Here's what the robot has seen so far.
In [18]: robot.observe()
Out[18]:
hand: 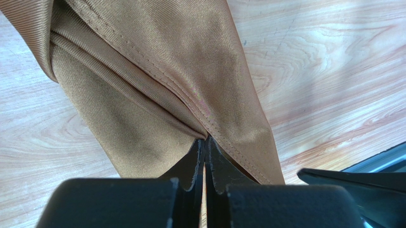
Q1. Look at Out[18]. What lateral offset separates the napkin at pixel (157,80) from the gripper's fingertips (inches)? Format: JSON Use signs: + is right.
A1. {"right_in": -1.1}

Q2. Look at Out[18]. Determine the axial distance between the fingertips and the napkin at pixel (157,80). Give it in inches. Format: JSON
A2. {"result_in": 0.6}

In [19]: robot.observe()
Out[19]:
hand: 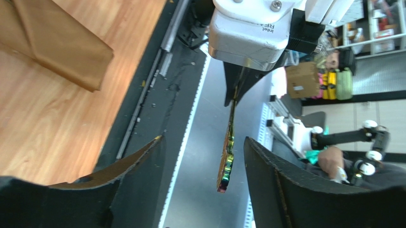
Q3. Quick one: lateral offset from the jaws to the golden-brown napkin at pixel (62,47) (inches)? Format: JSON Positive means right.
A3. {"right_in": -7.5}

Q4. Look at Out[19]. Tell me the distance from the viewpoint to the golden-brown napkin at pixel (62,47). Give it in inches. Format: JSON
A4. {"result_in": 10.5}

